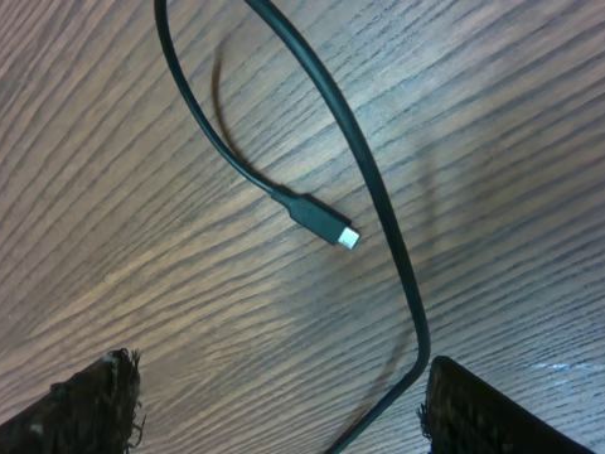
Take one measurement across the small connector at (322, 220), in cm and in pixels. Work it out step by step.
Actual span ≈ 3.6 cm
Endpoints: (283, 196), (356, 241)
Span in the image = √((356 − 283)² + (241 − 196)²) = 86 px
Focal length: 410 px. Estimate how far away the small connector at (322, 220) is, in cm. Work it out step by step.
Distance from the camera = focal length × actual span ÷ span in the image = 410 × 3.6 ÷ 86 = 17.2 cm
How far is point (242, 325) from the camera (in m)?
0.200
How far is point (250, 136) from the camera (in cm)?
17.8
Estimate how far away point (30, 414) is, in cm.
6.3
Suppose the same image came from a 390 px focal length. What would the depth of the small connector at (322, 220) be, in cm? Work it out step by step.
Distance from the camera = focal length × actual span ÷ span in the image = 390 × 3.6 ÷ 86 = 16.3 cm
